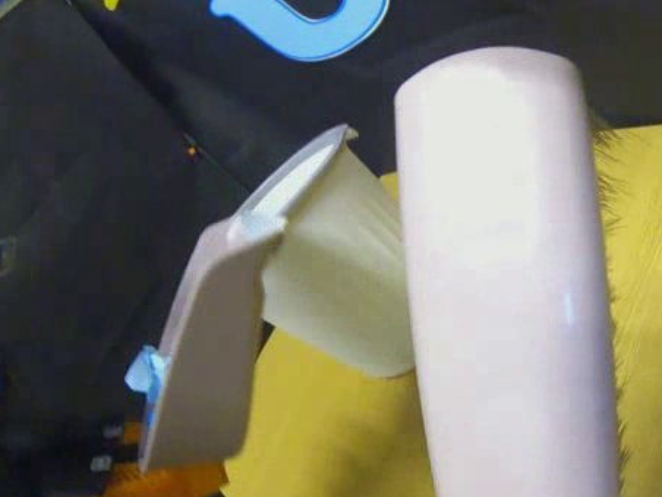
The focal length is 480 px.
(1) Estimate how far the broom at (501, 323) lies from the surface at (535, 299) in the physical scene. Measure in centimetres.
Solution: Roughly 0.7cm.
(2) How much distance separates the camera from the broom at (501, 323), in centimetres?
Solution: Roughly 7.5cm.
(3) I'd like the distance from the camera to the surface at (530, 252). Measure in centimetres.
Solution: Roughly 7.5cm.
(4) How far is the surface at (552, 351) from me, looking through this camera, in centimetres?
Solution: Roughly 7.1cm.
(5) Checking: how far is the surface at (571, 191) from my camera right now, in centimetres?
Solution: Roughly 7.7cm.
